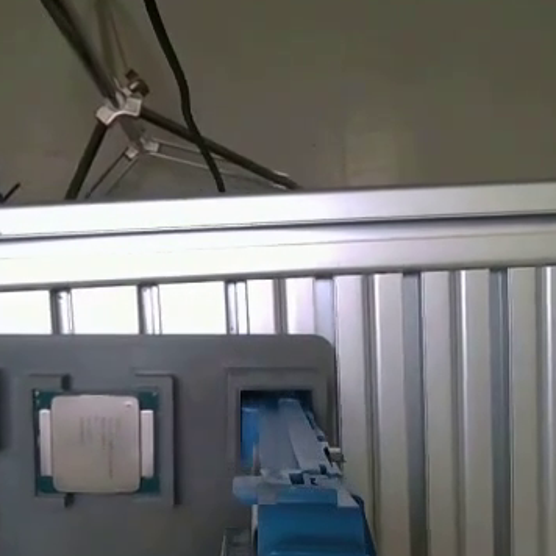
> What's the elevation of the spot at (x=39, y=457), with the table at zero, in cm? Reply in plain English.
It's 1.7 cm up.
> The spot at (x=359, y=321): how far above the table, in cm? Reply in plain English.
It's 0.0 cm up.
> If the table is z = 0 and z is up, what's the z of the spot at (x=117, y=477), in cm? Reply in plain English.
Its height is 2.0 cm.
